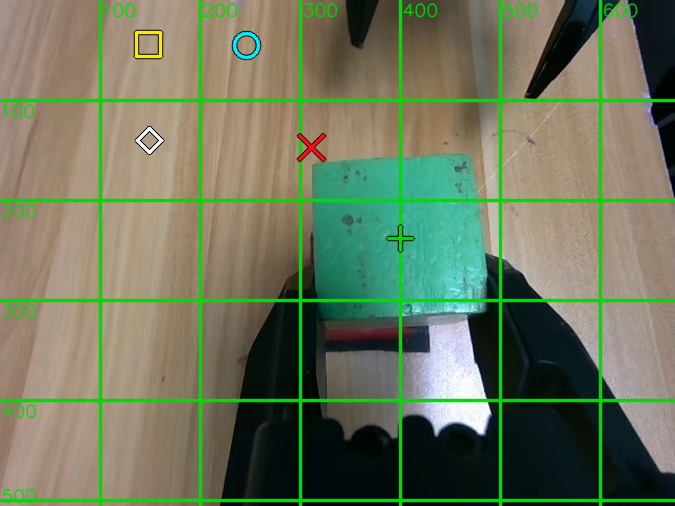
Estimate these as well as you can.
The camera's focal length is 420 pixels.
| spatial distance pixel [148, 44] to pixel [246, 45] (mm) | 58 |
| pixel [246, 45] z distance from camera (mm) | 244 |
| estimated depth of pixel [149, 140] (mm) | 227 |
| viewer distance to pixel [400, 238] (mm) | 112 |
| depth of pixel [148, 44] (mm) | 243 |
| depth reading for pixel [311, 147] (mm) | 226 |
